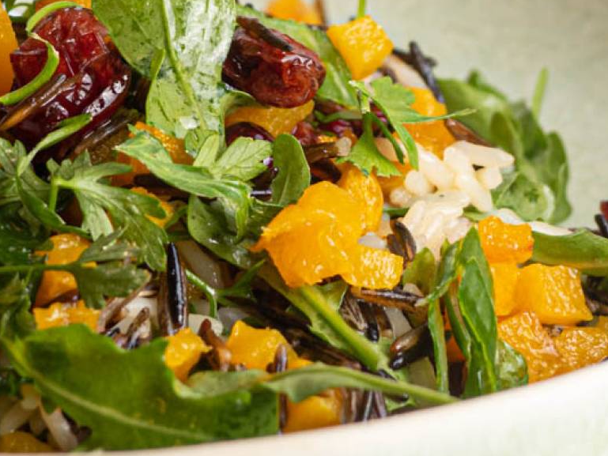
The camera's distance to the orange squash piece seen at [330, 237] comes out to 13.0 inches.
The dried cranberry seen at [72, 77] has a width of 0.6 inches.
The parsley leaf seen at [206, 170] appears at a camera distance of 13.2 inches.
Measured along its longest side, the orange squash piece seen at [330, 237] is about 0.8 inches.
